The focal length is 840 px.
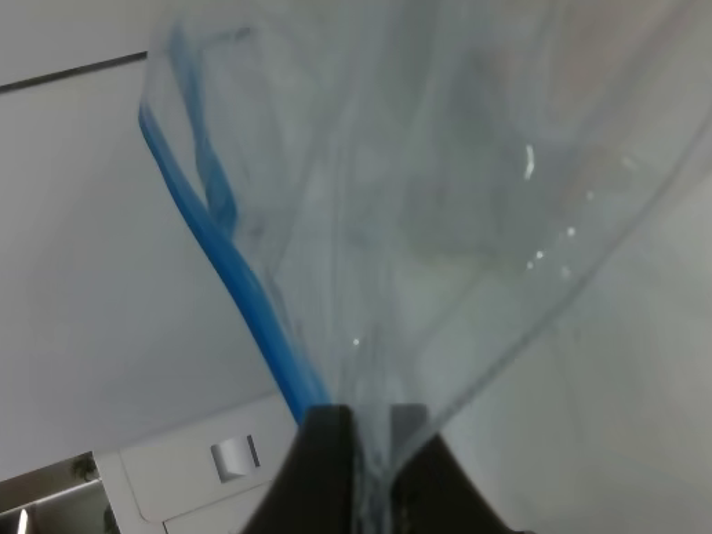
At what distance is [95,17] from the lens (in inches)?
22.05

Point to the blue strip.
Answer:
[229,264]

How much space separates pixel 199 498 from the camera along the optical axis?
173.5cm

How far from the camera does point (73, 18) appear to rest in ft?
1.829

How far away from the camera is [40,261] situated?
67.4cm

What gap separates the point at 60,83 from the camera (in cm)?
59.6

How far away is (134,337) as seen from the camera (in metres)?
0.742

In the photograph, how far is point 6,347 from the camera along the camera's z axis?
706 mm

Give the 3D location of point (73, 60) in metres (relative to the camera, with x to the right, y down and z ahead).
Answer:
(-0.193, -0.142, 0.573)

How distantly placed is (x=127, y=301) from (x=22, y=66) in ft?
0.747

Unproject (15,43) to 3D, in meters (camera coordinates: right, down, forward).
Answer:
(-0.225, -0.148, 0.555)

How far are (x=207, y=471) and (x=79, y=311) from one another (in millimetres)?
1065

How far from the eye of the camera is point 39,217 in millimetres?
653

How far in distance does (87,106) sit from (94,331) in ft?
0.685

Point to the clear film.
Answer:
(490,193)

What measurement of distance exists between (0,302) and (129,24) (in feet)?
0.857
